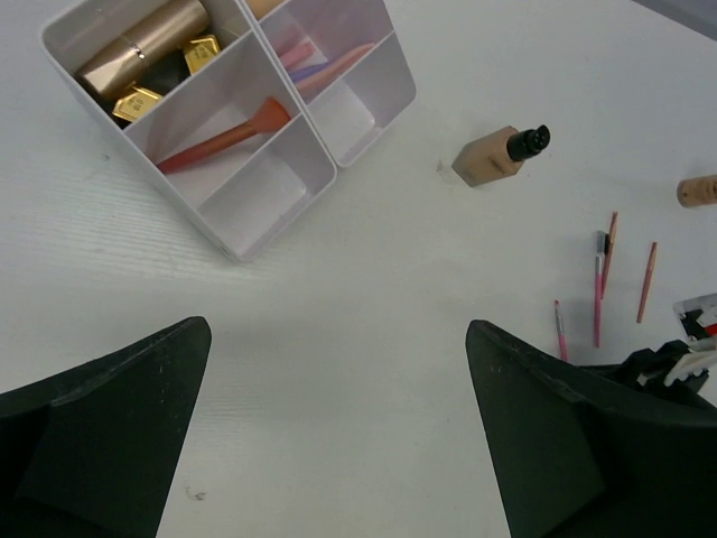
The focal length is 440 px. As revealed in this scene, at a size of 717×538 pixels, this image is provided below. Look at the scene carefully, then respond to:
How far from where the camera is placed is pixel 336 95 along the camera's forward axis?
0.38 meters

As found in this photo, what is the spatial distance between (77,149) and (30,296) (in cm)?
10.9

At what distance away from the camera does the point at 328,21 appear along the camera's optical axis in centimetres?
34.1

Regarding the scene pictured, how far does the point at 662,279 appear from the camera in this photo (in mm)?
543

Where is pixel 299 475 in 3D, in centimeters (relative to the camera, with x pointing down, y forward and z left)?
(17.1, 37.4, 4.7)

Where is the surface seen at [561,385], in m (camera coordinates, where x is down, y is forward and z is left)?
(0.022, 0.087, -0.042)

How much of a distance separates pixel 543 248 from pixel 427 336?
17.0cm

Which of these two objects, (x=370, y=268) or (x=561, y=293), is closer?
(x=370, y=268)

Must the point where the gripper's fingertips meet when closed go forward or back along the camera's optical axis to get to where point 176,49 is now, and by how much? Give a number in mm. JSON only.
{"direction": "forward", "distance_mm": 113}

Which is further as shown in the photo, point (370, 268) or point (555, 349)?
point (555, 349)

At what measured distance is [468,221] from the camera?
0.44 meters

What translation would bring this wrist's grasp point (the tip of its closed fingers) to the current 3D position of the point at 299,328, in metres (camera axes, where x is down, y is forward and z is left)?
(0.028, 0.224, 0.041)

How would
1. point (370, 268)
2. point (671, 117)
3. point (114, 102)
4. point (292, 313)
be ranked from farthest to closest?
1. point (671, 117)
2. point (370, 268)
3. point (292, 313)
4. point (114, 102)

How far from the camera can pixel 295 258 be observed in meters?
0.37

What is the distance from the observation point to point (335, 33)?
1.135ft

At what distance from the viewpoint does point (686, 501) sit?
56mm

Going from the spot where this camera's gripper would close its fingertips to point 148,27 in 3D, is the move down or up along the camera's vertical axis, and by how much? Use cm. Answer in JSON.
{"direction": "up", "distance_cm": 15.6}

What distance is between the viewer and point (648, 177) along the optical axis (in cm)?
53.3

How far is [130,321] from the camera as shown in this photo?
325 mm

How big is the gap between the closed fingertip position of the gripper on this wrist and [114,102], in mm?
204

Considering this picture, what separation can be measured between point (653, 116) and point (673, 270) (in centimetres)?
19.5

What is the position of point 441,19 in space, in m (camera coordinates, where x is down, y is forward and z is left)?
(-0.250, 0.424, -0.086)

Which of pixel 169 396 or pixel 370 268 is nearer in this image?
pixel 169 396

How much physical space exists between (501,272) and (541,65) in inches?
9.13

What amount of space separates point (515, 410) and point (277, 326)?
0.28 metres

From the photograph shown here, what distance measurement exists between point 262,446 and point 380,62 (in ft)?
1.05

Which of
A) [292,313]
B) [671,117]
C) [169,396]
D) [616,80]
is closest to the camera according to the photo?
[169,396]
